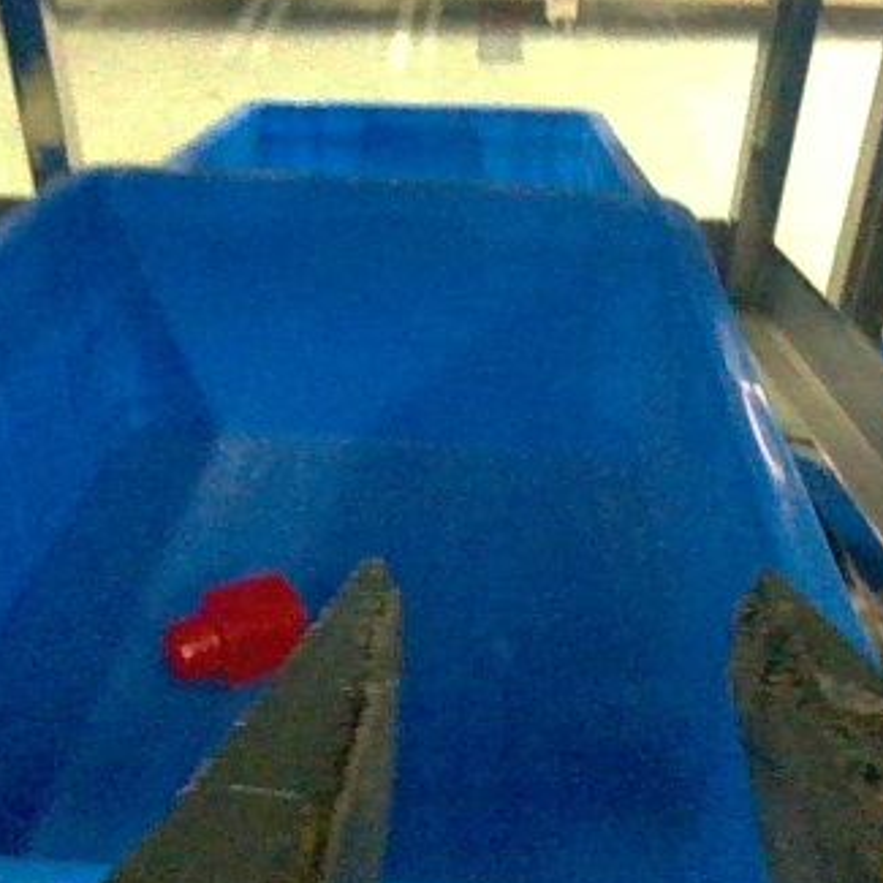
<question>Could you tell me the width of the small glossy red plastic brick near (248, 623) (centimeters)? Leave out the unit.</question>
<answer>4.2</answer>
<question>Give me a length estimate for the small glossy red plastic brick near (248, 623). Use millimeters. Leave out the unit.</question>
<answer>60</answer>
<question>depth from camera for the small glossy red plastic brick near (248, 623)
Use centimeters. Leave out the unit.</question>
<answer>46.4</answer>
